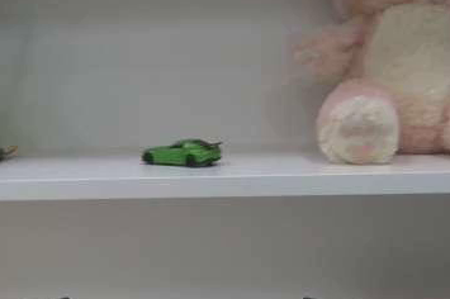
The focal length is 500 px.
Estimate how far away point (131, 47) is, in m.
0.636
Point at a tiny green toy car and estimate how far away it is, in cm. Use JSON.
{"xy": [192, 153], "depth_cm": 46.6}
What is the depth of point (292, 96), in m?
0.632
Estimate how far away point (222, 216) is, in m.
0.672
